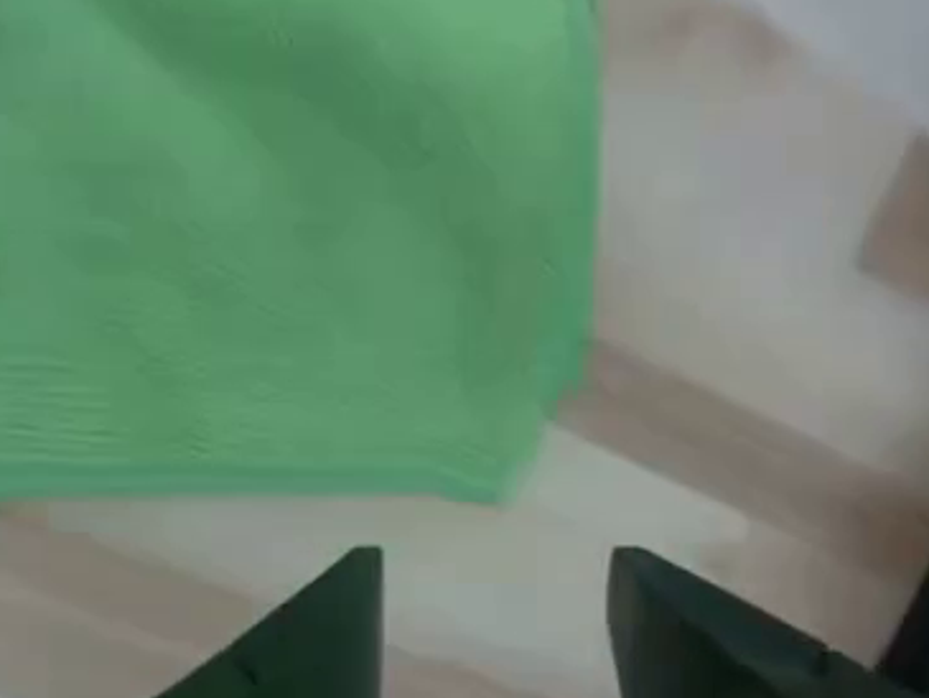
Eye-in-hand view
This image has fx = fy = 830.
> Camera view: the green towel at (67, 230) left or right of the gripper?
left
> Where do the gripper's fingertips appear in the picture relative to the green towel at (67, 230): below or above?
Below
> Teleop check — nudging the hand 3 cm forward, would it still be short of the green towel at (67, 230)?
Yes
